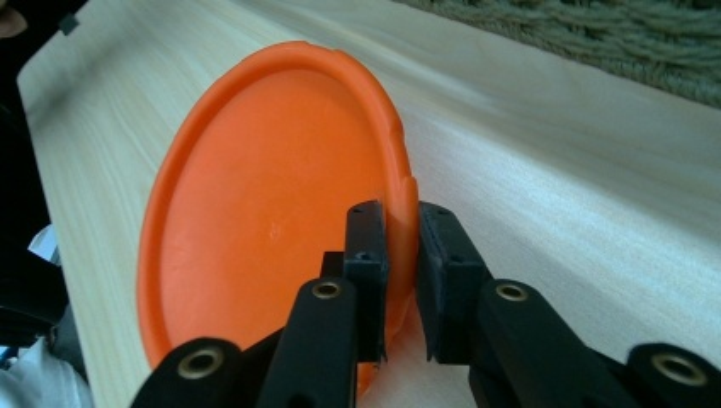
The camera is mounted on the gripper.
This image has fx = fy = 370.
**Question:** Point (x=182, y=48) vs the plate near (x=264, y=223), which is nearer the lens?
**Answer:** The plate near (x=264, y=223) sits closer.

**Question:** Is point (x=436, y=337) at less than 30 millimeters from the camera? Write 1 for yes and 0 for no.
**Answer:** 0

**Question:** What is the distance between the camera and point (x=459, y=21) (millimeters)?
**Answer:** About 177 millimeters from the camera.

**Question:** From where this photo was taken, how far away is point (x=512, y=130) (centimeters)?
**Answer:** 14.3 centimeters.

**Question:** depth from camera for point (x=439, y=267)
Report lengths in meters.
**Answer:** Around 0.072 meters.

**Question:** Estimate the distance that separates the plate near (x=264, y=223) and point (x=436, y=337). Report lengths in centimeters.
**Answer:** Best guess: 10.0 centimeters.

